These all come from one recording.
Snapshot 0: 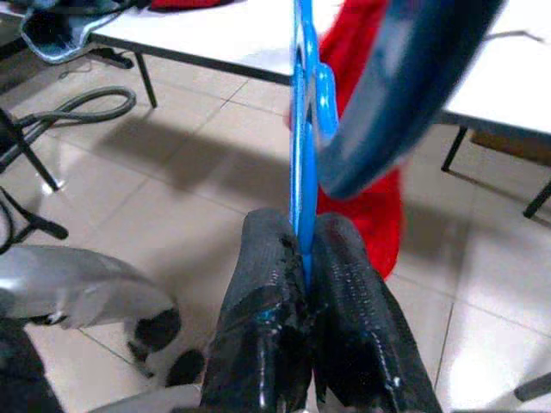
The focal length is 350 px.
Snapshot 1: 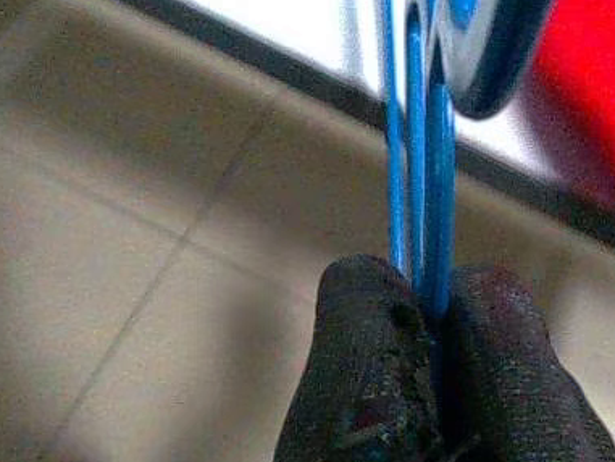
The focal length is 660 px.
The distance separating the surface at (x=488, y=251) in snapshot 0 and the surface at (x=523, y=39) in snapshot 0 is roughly 0.72 m.
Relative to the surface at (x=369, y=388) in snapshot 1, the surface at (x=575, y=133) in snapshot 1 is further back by 0.13 m.
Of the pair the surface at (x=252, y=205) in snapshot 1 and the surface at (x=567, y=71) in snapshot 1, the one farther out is the surface at (x=252, y=205) in snapshot 1.
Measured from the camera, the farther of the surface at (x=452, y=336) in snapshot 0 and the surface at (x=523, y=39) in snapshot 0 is the surface at (x=452, y=336) in snapshot 0.
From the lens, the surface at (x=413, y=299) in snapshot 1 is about 0.08 m away.
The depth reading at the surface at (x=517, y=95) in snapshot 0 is 0.36 m.
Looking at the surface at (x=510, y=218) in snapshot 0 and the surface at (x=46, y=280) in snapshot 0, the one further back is the surface at (x=510, y=218) in snapshot 0.
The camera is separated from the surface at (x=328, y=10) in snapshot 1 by 0.19 m.
